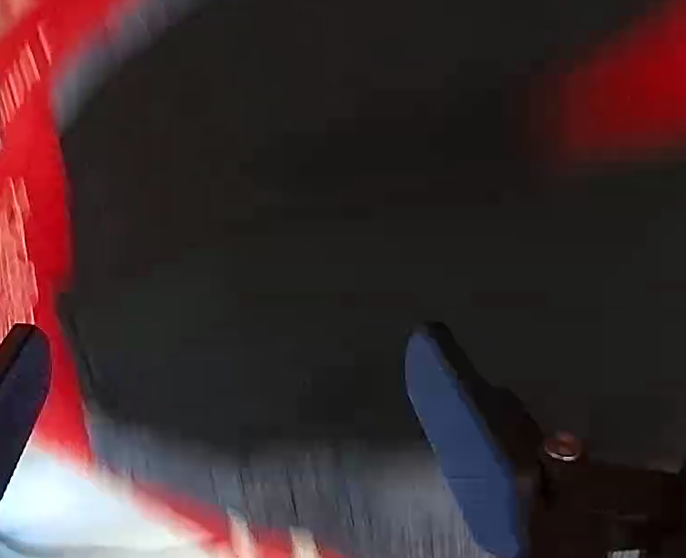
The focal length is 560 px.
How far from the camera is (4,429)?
0.268ft

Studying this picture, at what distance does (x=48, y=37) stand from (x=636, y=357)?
21.16 inches

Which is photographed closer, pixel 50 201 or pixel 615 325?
pixel 615 325

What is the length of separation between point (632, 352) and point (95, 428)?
16.99 inches

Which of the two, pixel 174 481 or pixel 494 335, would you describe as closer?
pixel 494 335

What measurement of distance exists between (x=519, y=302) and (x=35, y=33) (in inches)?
21.22

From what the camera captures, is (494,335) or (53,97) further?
(53,97)

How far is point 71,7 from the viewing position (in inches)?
16.46

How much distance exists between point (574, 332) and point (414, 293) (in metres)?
0.065

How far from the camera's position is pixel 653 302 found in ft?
0.518

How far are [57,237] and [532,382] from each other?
1.410 feet

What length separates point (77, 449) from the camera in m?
0.493

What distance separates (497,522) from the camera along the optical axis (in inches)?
3.16

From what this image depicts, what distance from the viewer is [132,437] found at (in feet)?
1.313

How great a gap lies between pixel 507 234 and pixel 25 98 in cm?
52.4

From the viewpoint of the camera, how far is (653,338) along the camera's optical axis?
15.9 cm

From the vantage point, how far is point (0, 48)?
52.3cm

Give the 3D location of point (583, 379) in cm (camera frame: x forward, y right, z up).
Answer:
(17.7, 8.2, -3.6)

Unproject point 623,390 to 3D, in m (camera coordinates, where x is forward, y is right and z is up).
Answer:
(0.167, 0.093, -0.039)

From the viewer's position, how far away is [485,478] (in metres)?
0.085

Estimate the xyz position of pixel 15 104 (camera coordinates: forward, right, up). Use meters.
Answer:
(0.519, -0.354, 0.184)
